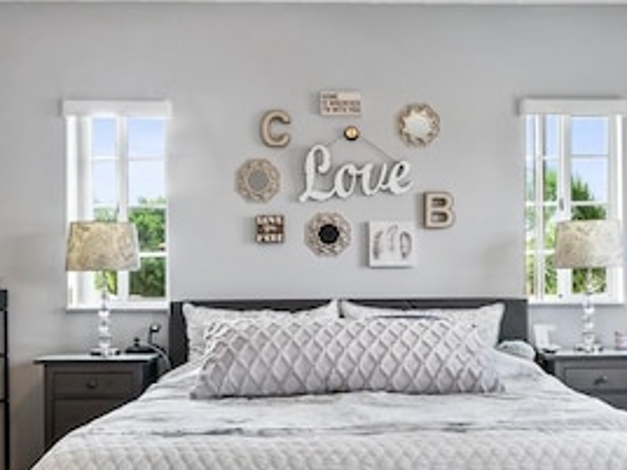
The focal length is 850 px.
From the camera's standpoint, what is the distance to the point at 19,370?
179 inches

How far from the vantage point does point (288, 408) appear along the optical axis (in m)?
2.90

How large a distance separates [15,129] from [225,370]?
7.10 feet

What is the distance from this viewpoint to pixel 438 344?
330 cm

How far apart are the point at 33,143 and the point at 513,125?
2.54 m

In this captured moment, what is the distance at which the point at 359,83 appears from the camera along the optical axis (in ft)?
14.9

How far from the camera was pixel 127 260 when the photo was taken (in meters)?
4.19

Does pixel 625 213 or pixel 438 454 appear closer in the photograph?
pixel 438 454

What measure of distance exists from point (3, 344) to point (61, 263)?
1.71 ft

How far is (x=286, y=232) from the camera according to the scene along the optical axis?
4.50 meters

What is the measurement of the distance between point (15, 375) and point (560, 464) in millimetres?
3236

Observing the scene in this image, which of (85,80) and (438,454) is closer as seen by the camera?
(438,454)

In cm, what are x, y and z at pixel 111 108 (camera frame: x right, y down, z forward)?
(-105, -66, 458)

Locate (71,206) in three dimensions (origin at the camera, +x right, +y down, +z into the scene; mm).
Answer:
(-1272, -142, 4603)

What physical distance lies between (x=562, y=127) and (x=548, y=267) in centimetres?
76

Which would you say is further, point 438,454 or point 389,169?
point 389,169

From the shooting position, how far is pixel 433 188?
449cm

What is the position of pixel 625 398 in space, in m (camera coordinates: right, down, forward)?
(1.50, 0.79, 3.97)

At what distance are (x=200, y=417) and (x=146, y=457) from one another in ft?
1.49

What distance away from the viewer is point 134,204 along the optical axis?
4626 mm

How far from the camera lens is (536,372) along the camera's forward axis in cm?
359
